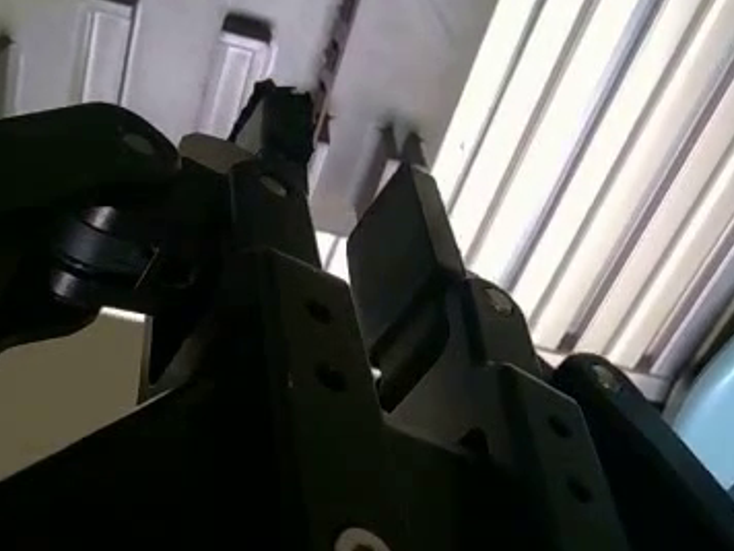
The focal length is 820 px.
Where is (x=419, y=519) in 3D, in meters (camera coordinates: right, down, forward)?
(0.005, 0.023, 0.081)

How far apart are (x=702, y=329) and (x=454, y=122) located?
156 millimetres

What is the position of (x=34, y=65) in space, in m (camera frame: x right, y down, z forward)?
(-0.117, -0.074, 0.274)

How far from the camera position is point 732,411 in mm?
358

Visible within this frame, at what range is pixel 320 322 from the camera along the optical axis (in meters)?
0.088

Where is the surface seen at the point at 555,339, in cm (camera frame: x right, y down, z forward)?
(8.3, 2.8, 37.1)

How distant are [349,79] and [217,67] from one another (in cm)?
4.7

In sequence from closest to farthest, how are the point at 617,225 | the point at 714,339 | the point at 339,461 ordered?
the point at 339,461, the point at 617,225, the point at 714,339

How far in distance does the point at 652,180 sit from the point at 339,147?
0.127 m

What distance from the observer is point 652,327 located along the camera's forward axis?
0.371 meters

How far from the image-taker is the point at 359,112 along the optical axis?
0.961ft

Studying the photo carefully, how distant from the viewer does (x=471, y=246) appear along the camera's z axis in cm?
34.0

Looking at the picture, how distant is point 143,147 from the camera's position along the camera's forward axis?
4.12 inches

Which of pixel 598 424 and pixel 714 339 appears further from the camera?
pixel 714 339

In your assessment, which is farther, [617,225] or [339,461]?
[617,225]

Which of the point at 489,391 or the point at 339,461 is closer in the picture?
the point at 339,461

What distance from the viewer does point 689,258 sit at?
351mm

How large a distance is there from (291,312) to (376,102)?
21.6 centimetres

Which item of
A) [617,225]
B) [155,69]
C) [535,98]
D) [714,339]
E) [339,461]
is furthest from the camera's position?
[714,339]

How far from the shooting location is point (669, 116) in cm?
31.3

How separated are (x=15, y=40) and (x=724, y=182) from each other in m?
0.274

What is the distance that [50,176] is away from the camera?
0.297 feet

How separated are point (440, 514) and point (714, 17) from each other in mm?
265
